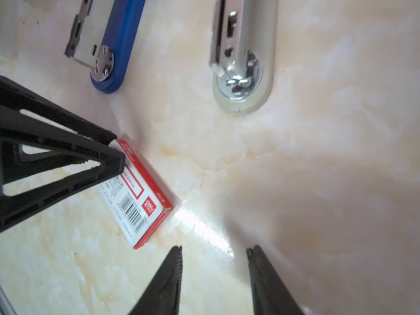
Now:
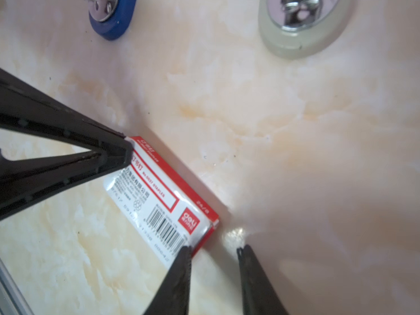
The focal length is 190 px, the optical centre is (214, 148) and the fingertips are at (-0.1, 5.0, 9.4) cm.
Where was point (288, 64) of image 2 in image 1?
[234, 119]
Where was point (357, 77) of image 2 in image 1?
[278, 131]
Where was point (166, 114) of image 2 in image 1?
[150, 152]
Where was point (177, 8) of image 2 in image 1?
[158, 74]
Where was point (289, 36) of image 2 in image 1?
[232, 102]
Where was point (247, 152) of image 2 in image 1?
[209, 182]
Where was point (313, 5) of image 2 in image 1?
[244, 83]
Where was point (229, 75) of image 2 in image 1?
[195, 125]
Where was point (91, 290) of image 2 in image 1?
[85, 306]
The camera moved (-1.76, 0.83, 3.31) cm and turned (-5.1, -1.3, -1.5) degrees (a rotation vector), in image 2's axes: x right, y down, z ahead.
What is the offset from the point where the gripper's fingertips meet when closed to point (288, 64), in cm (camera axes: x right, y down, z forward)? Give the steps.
Same point in image 1: (234, 119)
Lens distortion: small
Corrected for the turn = (234, 119) rotated by (5.1, 1.3, 1.5) degrees = (240, 102)
Disparity in x = 240 - 288 = -48 px
Pixels from centre = 240 - 214 = 26 px
Depth = (focal length * move right - pixels from centre * move ahead) / disparity = (190 * (-1.76) - 26 * 3.31) / (-48) = (-334.4 - 86.06) / (-48) = -420.46 / (-48) = 8.8 cm
Right of the camera ~ 3.4 cm
Down from the camera ~ -3.6 cm
Offset = (right, down, depth) - fingertips = (3.4, -3.6, 8.8) - (-0.1, 5.0, 9.4) = (3.5, -8.6, -0.6) cm
Would the fingertips close on that exact spot? no
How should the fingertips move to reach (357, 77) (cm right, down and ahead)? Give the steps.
Same point in image 1: (278, 131)
Lens distortion: small
Corrected for the turn = (278, 131) rotated by (5.1, 1.3, 1.5) degrees = (284, 115)
Disparity in x = 284 - 357 = -73 px
Pixels from centre = 284 - 214 = 70 px
Depth = (focal length * move right - pixels from centre * move ahead) / disparity = (190 * (-1.76) - 70 * 3.31) / (-73) = (-334.4 - 231.7) / (-73) = -566.1 / (-73) = 7.8 cm
Right of the camera ~ 5.8 cm
Down from the camera ~ -2.7 cm
Offset = (right, down, depth) - fingertips = (5.8, -2.7, 7.8) - (-0.1, 5.0, 9.4) = (5.9, -7.7, -1.6) cm
Would the fingertips close on that exact spot? no
